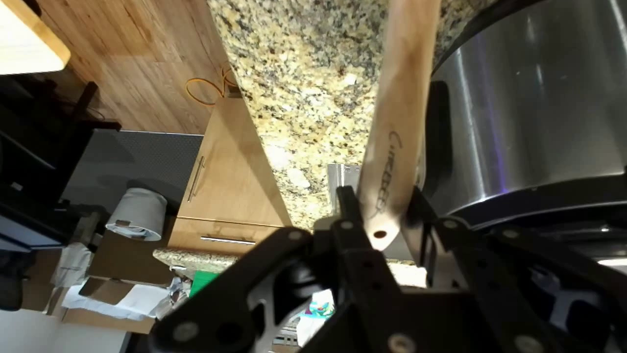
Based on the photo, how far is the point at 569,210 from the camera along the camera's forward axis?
17.8 cm

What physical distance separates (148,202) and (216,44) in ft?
6.55

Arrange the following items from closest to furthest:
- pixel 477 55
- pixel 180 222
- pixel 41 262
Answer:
pixel 477 55 < pixel 180 222 < pixel 41 262

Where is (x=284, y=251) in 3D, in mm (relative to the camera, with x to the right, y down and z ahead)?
(-10, 23, 111)

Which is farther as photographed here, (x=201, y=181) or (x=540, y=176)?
(x=201, y=181)

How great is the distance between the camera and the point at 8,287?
126.70 inches

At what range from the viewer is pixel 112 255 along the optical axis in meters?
3.32

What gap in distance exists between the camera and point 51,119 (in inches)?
73.90

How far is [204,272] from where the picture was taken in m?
1.43

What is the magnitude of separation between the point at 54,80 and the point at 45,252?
101.22 inches

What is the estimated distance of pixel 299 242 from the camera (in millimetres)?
115

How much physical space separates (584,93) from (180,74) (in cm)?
179.1

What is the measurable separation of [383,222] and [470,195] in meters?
0.10

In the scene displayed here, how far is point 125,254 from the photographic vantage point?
3.32 meters

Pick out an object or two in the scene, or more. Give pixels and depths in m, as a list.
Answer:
- steel-sided cooker (543, 117): 0.205 m

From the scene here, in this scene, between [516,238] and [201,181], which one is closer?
[516,238]

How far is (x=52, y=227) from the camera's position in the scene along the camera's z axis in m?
1.78

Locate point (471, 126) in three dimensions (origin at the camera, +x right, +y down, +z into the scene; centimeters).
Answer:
(10.4, -3.4, 24.1)
